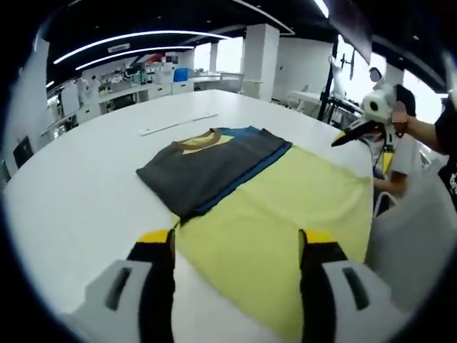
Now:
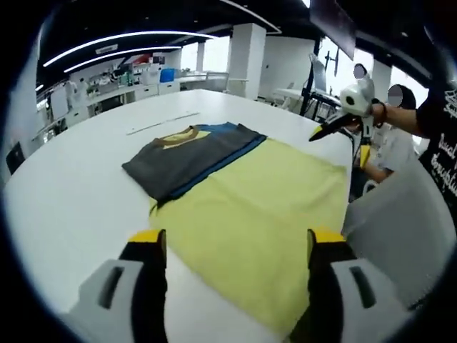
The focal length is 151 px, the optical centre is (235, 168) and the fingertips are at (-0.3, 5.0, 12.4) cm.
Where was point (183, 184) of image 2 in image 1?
[208, 197]
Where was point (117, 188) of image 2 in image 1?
[131, 198]
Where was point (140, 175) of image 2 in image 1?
[158, 184]
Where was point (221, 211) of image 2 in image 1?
[254, 229]
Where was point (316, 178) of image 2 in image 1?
[344, 190]
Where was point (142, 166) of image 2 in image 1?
[160, 173]
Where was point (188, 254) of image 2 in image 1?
[213, 275]
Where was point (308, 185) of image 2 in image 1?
[336, 198]
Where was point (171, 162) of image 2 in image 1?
[194, 170]
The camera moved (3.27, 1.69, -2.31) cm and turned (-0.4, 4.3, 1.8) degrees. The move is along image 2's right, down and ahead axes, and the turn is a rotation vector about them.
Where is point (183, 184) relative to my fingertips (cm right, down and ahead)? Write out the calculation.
Match in image 1: (208, 197)
Lens distortion: too large to triangulate
Depth ~ 23.8 cm
Right of the camera ~ -8.6 cm
Down from the camera ~ 2.6 cm
From the fingertips = (right, down, depth) - fingertips = (-8.6, 2.6, 23.8) - (-0.3, 5.0, 12.4) = (-8.3, -2.4, 11.4) cm
Between the fingers? no
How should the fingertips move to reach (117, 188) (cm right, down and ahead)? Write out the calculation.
Match in image 1: (131, 198)
Lens distortion: too large to triangulate
Depth ~ 21.4 cm
Right of the camera ~ -21.7 cm
Down from the camera ~ 3.8 cm
From the fingertips = (right, down, depth) - fingertips = (-21.7, 3.8, 21.4) - (-0.3, 5.0, 12.4) = (-21.4, -1.2, 9.0) cm
Between the fingers? no
